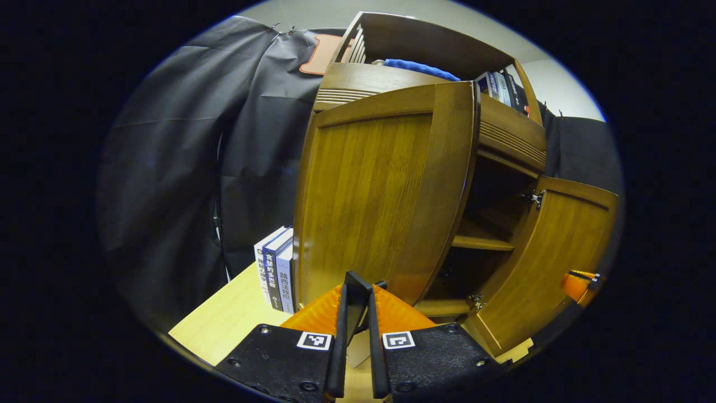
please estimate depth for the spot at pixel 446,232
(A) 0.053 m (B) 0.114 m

(B)

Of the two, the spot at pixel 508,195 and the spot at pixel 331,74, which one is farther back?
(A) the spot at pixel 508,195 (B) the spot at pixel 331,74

(A)

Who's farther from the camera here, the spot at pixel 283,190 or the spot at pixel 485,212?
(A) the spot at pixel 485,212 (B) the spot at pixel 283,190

(B)

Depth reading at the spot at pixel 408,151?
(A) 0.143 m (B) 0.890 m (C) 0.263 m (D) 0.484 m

(A)

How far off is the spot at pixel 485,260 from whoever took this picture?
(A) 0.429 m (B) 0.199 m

(A)

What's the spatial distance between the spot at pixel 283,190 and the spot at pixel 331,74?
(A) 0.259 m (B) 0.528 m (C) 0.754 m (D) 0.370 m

(B)

